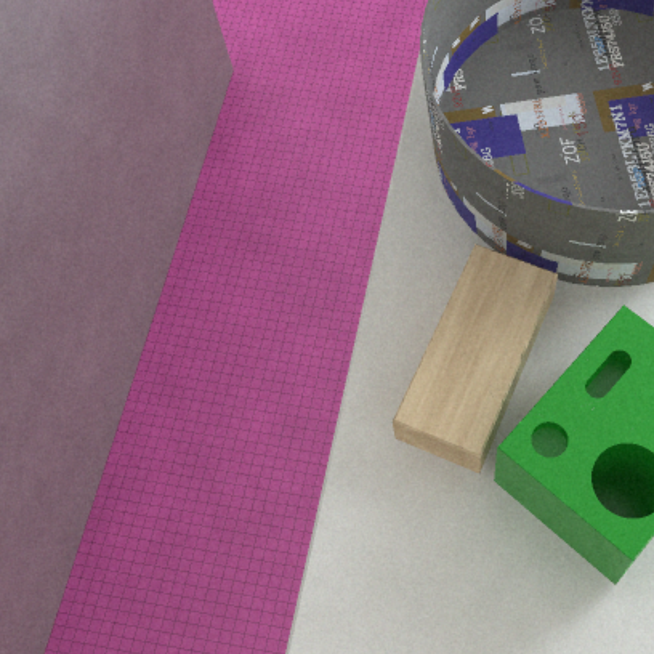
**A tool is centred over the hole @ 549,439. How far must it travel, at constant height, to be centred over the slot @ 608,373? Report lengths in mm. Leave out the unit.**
46

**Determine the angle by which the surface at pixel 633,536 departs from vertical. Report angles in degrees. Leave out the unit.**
90

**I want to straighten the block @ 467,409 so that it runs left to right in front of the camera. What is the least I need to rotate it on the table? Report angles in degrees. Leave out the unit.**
64

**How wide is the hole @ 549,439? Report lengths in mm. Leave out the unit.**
18

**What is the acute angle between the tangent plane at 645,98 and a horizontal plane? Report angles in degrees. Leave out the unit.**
0

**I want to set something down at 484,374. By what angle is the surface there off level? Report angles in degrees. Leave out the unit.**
0

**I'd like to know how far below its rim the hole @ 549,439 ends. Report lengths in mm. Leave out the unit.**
8

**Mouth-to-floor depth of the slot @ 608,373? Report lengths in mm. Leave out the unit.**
14

